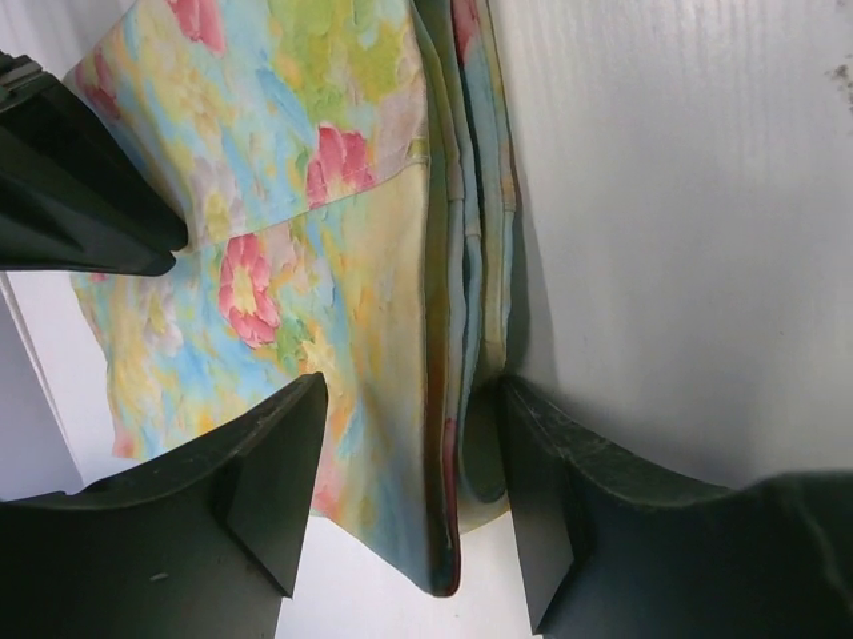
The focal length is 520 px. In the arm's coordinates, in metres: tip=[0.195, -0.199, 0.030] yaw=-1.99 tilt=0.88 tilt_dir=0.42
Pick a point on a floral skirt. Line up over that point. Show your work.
Floral skirt: pixel (307, 240)
Going straight down, the gripper lands at: (409, 383)
Gap right in the image ≈ -0.048 m
Gap up in the image ≈ 0.036 m
Image right, in the arm's axes = (cos(yaw), sin(yaw)) = (cos(-1.99), sin(-1.99)) = (-0.407, -0.913)
Image up, in the arm's axes = (-sin(yaw), cos(yaw)) = (0.913, -0.407)
Move = gap right × image right + gap up × image up = -0.048 × (-0.407, -0.913) + 0.036 × (0.913, -0.407) = (0.052, 0.029) m
New position = tip + move = (0.195, -0.199) + (0.052, 0.029) = (0.247, -0.170) m
Length of the move = √(0.052² + 0.029²) = 0.060 m
Lined up before moving (within 0.02 m)? 0.060 ≥ 0.02, so no
